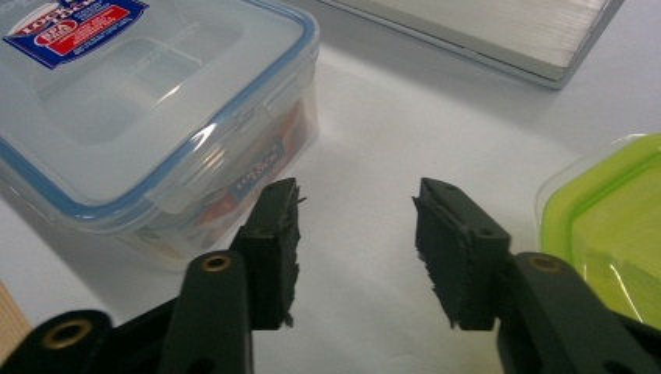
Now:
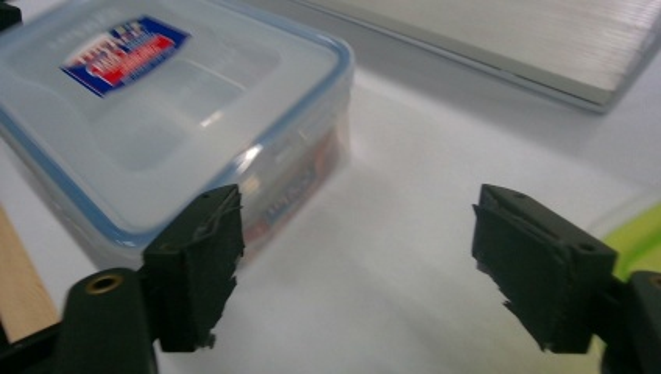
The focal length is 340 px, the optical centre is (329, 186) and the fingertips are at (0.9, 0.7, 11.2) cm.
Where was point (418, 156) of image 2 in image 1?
[385, 132]
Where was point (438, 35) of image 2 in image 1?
[404, 13]
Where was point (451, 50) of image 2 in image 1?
[416, 28]
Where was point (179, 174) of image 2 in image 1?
[138, 147]
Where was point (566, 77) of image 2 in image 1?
[524, 54]
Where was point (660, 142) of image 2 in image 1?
[605, 115]
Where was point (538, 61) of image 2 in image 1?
[498, 39]
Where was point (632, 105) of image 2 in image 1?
[583, 81]
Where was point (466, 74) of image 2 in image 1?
[431, 52]
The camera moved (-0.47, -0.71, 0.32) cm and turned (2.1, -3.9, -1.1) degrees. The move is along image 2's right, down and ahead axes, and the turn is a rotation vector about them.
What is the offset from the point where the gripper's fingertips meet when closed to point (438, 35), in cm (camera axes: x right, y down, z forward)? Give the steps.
Match in image 1: (404, 13)
Lens distortion: small
Corrected for the turn = (404, 13) rotated by (-2.1, 3.9, 1.1) degrees = (430, 27)
Disparity in x = 430 - 438 = -8 px, too small to triangulate
Depth ≈ 23.2 cm
Right of the camera = (x - centre x) × depth / focal length = (438 - 329) × 23.2 / 340 = 7.4 cm
Down from the camera = (y - centre y) × depth / focal length = (35 - 186) × 23.2 / 340 = -10.3 cm
From the fingertips = (right, down, depth) - fingertips = (7.4, -10.3, 23.2) - (0.9, 0.7, 11.2) = (6.5, -11.0, 12.0) cm
Is that point where the fingertips would close? no
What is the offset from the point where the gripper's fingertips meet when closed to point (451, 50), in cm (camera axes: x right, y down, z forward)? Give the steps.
Match in image 1: (416, 28)
Lens distortion: small
Corrected for the turn = (416, 28) rotated by (-2.1, 3.9, 1.1) degrees = (442, 42)
Disparity in x = 442 - 451 = -9 px, too small to triangulate
Depth ≈ 23.1 cm
Right of the camera = (x - centre x) × depth / focal length = (451 - 329) × 23.1 / 340 = 8.3 cm
Down from the camera = (y - centre y) × depth / focal length = (50 - 186) × 23.1 / 340 = -9.2 cm
From the fingertips = (right, down, depth) - fingertips = (8.3, -9.2, 23.1) - (0.9, 0.7, 11.2) = (7.4, -9.9, 11.9) cm
Is that point where the fingertips would close? no
